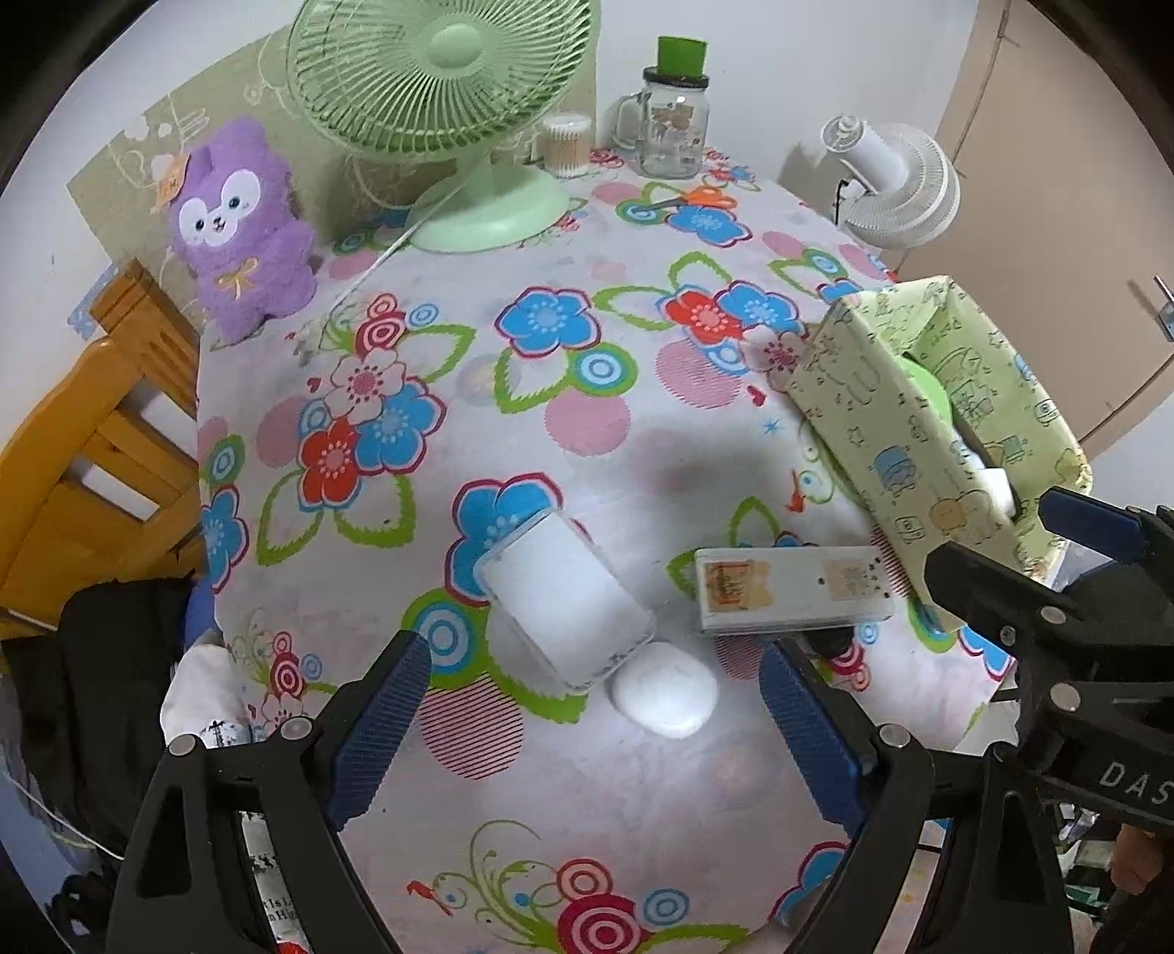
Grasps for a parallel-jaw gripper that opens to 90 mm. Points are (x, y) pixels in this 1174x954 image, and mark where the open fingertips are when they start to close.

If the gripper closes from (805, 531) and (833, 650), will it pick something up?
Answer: Yes

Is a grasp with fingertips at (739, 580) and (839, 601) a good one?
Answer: No

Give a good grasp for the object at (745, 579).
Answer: [[785, 536], [796, 649]]

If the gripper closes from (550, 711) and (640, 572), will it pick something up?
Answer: Yes

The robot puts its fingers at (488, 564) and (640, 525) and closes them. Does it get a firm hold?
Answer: No

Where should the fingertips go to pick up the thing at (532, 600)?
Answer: [[539, 691], [647, 594]]

